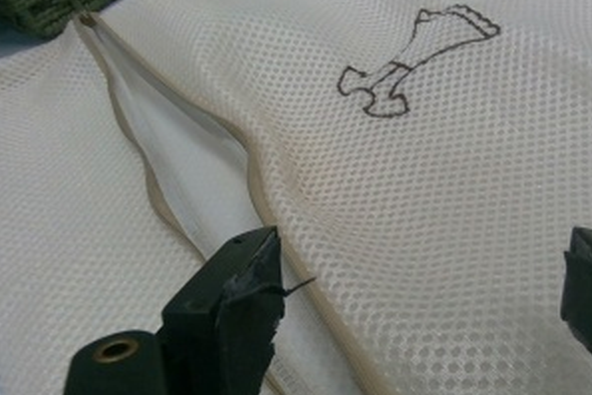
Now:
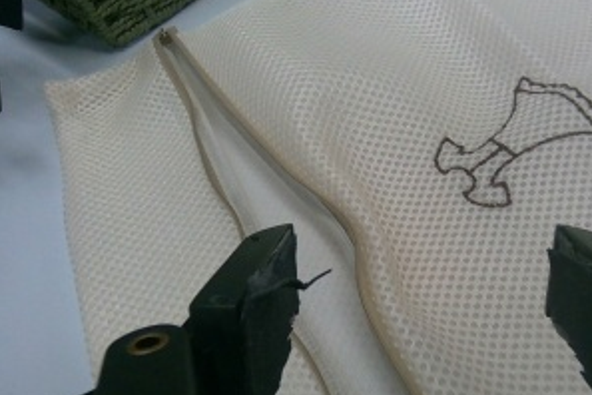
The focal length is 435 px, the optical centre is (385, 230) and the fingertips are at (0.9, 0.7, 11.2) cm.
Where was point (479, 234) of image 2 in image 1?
[378, 140]
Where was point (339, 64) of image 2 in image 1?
[244, 13]
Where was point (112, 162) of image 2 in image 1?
[30, 128]
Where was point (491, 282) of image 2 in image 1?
[390, 180]
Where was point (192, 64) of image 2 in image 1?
[110, 35]
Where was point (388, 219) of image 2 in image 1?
[291, 139]
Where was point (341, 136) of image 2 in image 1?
[244, 71]
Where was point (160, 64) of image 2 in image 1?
[79, 38]
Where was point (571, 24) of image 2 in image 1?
out of view
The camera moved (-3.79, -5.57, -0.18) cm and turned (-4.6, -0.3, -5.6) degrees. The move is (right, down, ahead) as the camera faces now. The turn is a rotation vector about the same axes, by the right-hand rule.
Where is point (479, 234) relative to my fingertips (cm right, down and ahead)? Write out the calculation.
Match in image 1: (378, 140)
Lens distortion: small
Corrected for the turn = (378, 140) rotated by (4.6, 0.3, 5.6) degrees = (391, 103)
Shift in y = 103 - 234 = -131 px
Pixels from centre = 103 - 230 = -127 px
Depth = (focal length × move down - pixels from centre × move ahead) / shift = (435 × (-5.57) - (-127) × (-0.18)) / (-131) = (-2422.95 - 22.86) / (-131) = -2445.81 / (-131) = 18.7 cm
Right of the camera = (x - centre x) × depth / focal length = (479 - 385) × 18.7 / 435 = 4.0 cm
Down from the camera = (y - centre y) × depth / focal length = (234 - 230) × 18.7 / 435 = 0.2 cm
Offset = (right, down, depth) - fingertips = (4.0, 0.2, 18.7) - (0.9, 0.7, 11.2) = (3.1, -0.5, 7.5) cm
Between the fingers? no
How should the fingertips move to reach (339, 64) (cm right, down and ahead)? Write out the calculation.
Match in image 1: (244, 13)
Lens distortion: small
Corrected for the turn = (244, 13) rotated by (4.6, 0.3, 5.6) degrees = (265, -46)
Shift in y = -46 - 64 = -110 px
Pixels from centre = -46 - 230 = -276 px
Depth = (focal length × move down - pixels from centre × move ahead) / shift = (435 × (-5.57) - (-276) × (-0.18)) / (-110) = (-2422.95 - 49.68) / (-110) = -2472.63 / (-110) = 22.5 cm
Right of the camera = (x - centre x) × depth / focal length = (339 - 385) × 22.5 / 435 = -2.4 cm
Down from the camera = (y - centre y) × depth / focal length = (64 - 230) × 22.5 / 435 = -8.6 cm
Offset = (right, down, depth) - fingertips = (-2.4, -8.6, 22.5) - (0.9, 0.7, 11.2) = (-3.3, -9.3, 11.3) cm
Between the fingers? no
